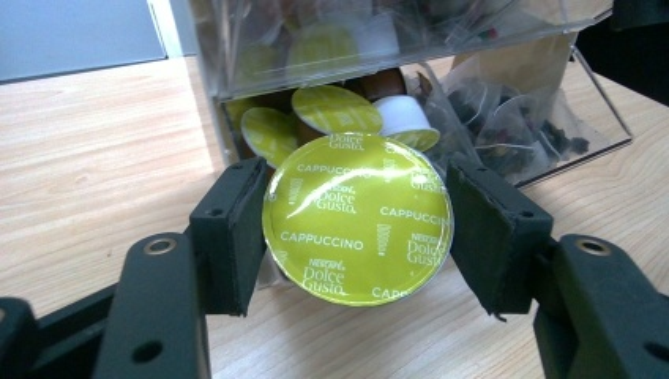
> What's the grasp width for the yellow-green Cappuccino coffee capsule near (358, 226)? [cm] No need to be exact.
5 cm
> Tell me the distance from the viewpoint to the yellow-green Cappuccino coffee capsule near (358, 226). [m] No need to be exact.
0.09 m
